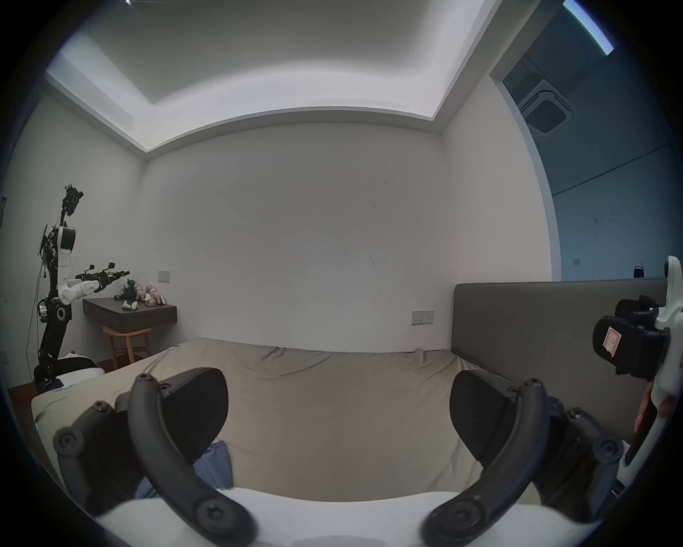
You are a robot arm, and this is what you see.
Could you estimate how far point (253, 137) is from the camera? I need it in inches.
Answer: Around 56.4 in.
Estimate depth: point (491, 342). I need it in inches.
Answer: Around 34.3 in.
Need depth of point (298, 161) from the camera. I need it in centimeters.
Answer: Around 142.1 cm.
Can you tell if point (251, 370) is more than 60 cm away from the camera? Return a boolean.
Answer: True
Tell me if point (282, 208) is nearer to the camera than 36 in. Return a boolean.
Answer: False
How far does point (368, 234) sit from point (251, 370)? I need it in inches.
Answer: Around 45.0 in.
